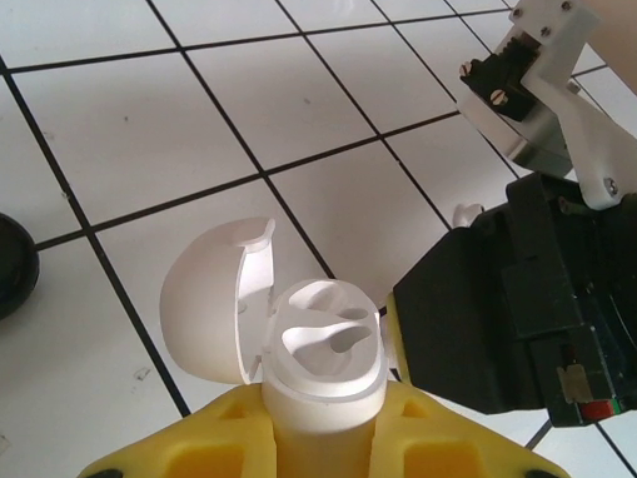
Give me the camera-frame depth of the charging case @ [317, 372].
8 centimeters

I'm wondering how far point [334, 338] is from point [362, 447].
2 centimeters

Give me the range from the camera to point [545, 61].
16 centimeters

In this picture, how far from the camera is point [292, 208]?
28 centimeters

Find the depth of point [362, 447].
8 centimeters

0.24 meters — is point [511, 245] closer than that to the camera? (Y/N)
Y

